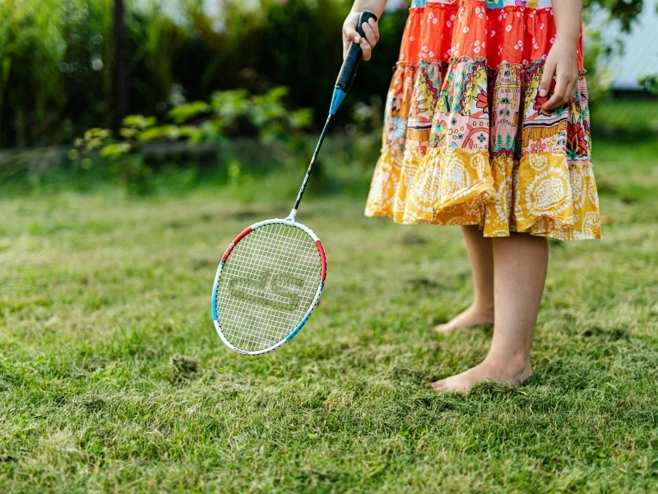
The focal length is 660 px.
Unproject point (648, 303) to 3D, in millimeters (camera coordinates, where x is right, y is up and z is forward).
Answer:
(1113, -196, 2296)

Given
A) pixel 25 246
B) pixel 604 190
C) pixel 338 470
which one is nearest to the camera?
pixel 338 470

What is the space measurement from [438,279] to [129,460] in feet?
5.48

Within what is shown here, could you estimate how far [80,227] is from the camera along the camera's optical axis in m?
3.53

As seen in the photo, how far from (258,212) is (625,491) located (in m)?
3.00

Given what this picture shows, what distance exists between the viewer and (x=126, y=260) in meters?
2.91

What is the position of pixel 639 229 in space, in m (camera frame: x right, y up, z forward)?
(1.58, 0.09, 3.36)

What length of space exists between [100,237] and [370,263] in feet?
4.56

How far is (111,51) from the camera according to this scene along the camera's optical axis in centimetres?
481

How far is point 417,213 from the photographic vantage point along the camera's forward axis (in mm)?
1681

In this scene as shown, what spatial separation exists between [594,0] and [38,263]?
8.47 feet

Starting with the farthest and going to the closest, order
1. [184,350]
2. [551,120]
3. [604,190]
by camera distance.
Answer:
[604,190], [184,350], [551,120]

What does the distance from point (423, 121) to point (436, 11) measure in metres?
0.29

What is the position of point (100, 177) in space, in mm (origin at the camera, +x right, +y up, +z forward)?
(-1638, 499, 4705)

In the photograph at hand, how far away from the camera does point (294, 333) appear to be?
1.55 meters

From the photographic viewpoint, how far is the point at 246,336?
1.77 m

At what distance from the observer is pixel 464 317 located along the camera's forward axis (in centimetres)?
224

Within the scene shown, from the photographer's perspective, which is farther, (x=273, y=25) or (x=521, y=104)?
(x=273, y=25)

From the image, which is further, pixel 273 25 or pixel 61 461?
pixel 273 25

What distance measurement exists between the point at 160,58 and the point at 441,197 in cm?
403

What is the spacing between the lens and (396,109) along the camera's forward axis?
1.90 meters

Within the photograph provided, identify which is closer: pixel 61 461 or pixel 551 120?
pixel 61 461

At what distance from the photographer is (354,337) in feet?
6.91
